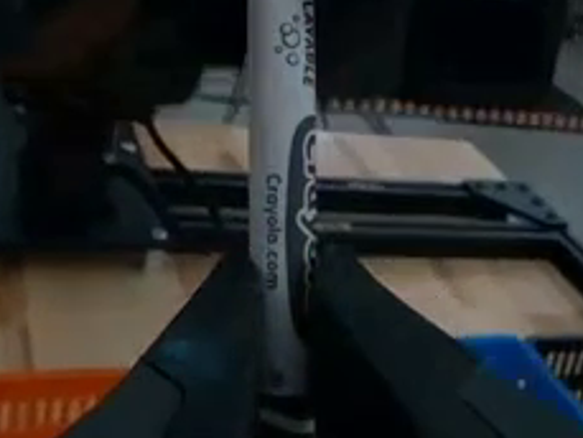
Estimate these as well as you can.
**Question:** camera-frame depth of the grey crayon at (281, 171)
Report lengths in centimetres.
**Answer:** ~10.2cm

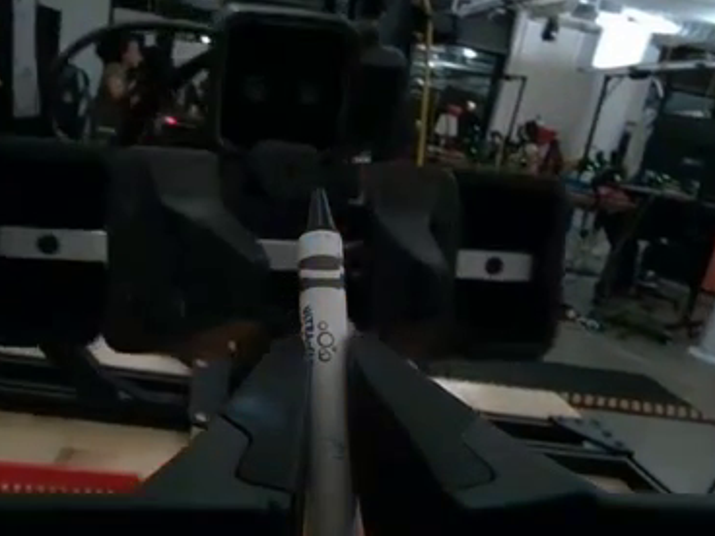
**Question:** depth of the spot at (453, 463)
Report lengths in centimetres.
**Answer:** ~6.6cm

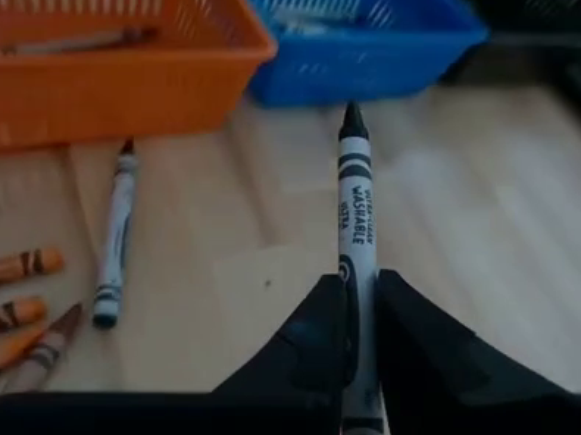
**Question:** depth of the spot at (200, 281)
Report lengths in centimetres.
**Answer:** ~20.1cm

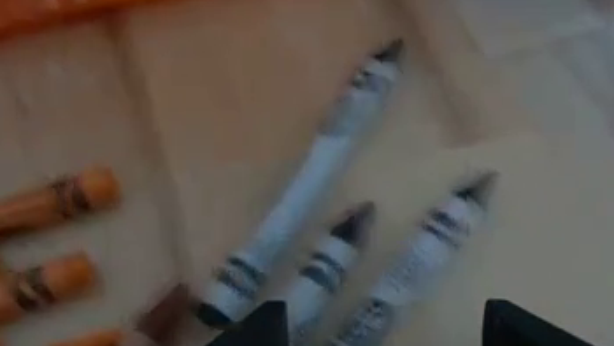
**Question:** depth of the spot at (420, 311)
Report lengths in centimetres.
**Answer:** ~12.2cm

